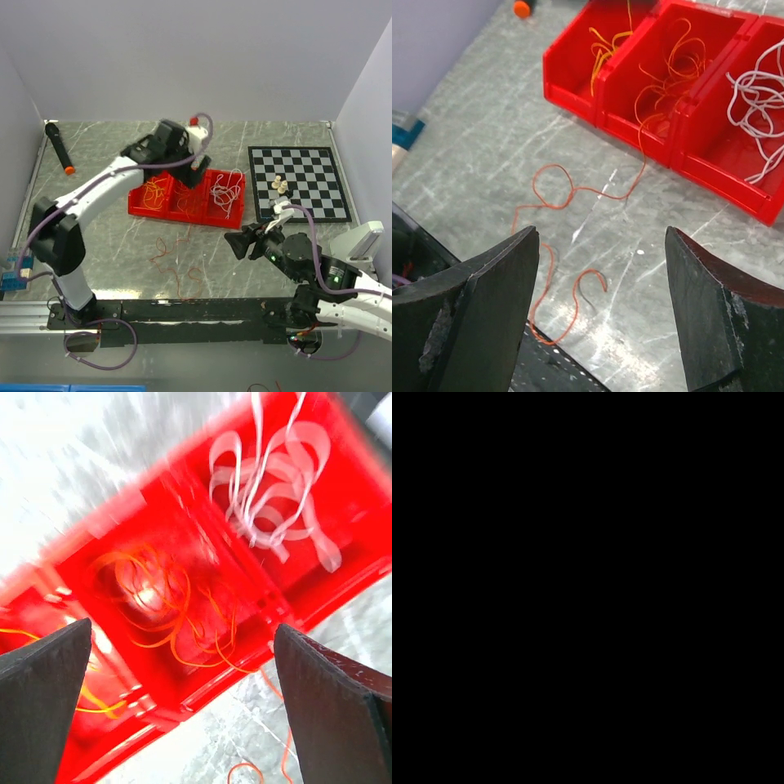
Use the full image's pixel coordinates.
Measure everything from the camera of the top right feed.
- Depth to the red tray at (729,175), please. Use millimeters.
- 296 millimeters or so.
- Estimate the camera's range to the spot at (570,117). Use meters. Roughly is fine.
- 0.49 meters, roughly.
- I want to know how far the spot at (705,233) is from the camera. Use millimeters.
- 333 millimeters, roughly.
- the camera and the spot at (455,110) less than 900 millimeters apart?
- yes
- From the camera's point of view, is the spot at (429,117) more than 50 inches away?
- no
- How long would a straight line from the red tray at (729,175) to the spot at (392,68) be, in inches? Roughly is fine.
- Estimated: 27 inches.
